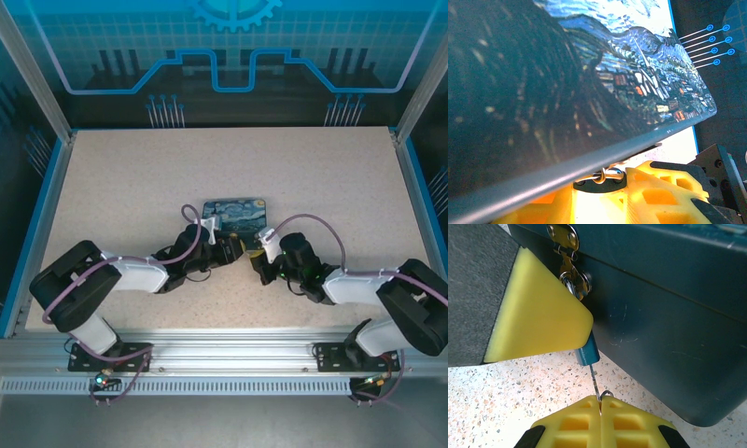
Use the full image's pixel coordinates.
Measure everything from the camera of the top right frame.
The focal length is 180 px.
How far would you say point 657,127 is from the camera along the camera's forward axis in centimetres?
6.1

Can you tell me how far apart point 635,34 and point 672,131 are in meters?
0.04

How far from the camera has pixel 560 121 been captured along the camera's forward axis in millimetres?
40

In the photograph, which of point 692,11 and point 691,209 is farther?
point 692,11

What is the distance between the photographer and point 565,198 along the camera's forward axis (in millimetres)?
63

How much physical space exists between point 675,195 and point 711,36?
2.138ft

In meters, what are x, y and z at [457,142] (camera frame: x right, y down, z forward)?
(-0.022, 0.005, 0.028)

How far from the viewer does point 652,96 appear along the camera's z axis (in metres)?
0.07

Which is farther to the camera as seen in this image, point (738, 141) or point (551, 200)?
point (738, 141)

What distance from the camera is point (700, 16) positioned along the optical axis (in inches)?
22.68

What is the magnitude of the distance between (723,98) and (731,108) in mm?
38

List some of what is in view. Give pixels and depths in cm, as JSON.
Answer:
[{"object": "painted lid", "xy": [635, 70], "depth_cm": 6.6}]

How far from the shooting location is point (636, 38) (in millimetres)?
76

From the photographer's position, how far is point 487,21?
0.04 metres

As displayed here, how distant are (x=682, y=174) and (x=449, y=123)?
5.26 inches

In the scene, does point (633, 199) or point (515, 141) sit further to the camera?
point (633, 199)

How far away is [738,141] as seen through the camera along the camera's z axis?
1.765 ft

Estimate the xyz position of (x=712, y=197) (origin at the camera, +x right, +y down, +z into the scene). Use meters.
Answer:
(0.075, 0.056, 0.117)
